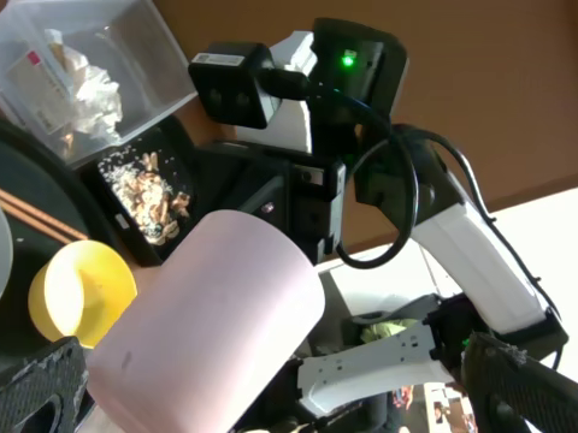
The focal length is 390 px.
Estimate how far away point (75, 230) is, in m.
0.488
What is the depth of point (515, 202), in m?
0.897
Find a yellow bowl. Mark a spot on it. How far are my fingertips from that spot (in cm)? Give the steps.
Where the fingertips would meet: pixel (272, 355), depth ≈ 9.5 cm
Yellow bowl: pixel (84, 286), depth ≈ 47.1 cm
Forward = object depth - fingertip depth = 47.1 - 9.5 = 37.6 cm
Right of the fingertips ≈ -23.1 cm
Down from the fingertips ≈ 5.1 cm
Distance = sqrt(forward^2 + right^2 + down^2) = sqrt(37.6^2 + (-23.1)^2 + 5.1^2) = 44.4 cm
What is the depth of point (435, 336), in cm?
46.3
